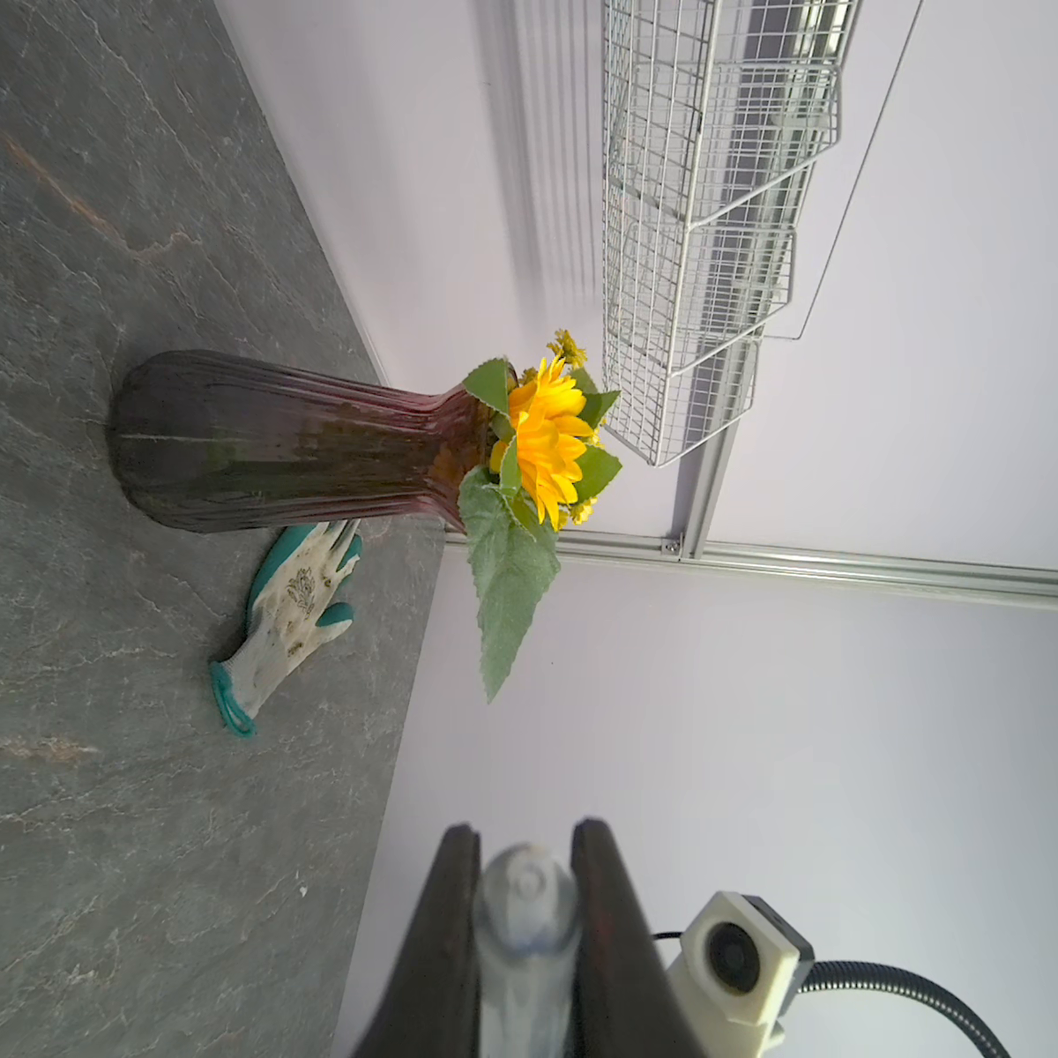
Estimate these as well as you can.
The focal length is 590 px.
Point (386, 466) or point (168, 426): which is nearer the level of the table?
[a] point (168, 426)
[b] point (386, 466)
a
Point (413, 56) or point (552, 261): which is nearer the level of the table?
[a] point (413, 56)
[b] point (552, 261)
a
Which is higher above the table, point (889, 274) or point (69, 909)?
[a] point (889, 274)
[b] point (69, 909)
a
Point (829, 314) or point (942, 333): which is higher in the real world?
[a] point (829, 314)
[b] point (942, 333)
b
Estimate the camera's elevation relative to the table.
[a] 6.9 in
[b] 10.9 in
b
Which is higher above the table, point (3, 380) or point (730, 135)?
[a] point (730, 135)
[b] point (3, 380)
a
